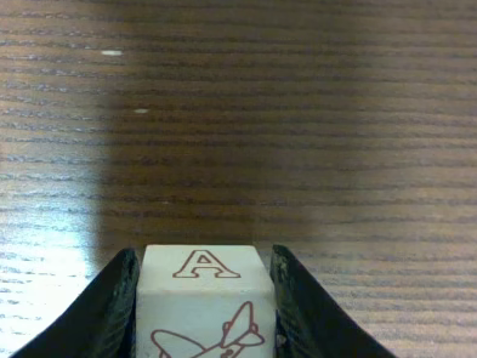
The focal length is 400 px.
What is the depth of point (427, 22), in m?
0.110
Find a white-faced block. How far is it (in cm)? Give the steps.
Pixel: (205, 287)
Edge pixels: (137, 301), (273, 301)
Span in pixels = 273 − 137 = 136 px
True span ≈ 2.7 cm
Distance from the camera = focal length × true span ÷ span in pixels = 400 × 2.7 ÷ 136 = 7.9 cm
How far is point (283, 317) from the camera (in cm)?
8.1
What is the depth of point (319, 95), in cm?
11.1
